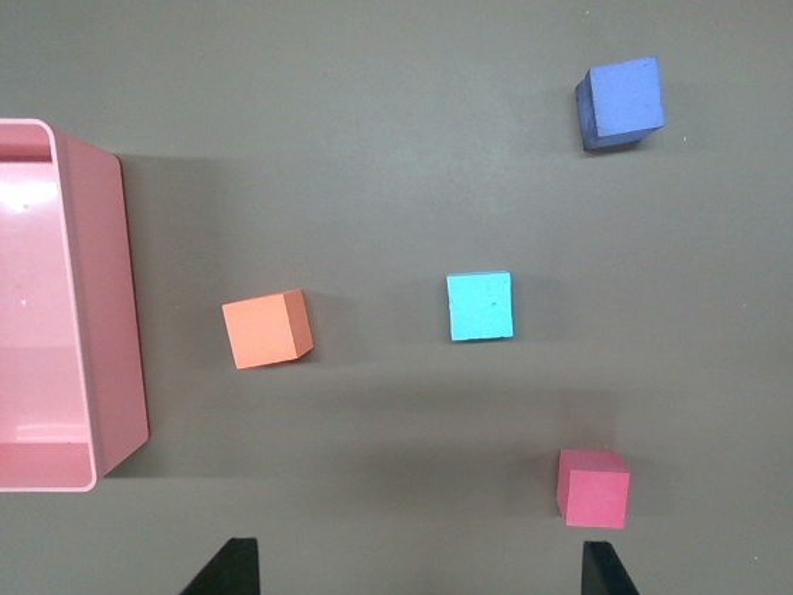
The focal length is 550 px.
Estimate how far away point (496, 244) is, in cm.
55.3
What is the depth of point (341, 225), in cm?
55.1
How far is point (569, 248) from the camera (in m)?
0.55
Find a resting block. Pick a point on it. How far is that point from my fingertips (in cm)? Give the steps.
Where the fingertips would meet: pixel (423, 553), depth ~ 16.4 cm
Resting block: pixel (618, 95), depth ~ 47.2 cm
Forward = object depth - fingertip depth = 47.2 - 16.4 = 30.8 cm
Right of the fingertips ~ 14.9 cm
Down from the fingertips ~ -27.9 cm
Distance = sqrt(forward**2 + right**2 + down**2) = sqrt(30.8**2 + 14.9**2 + (-27.9)**2) = 44.1 cm
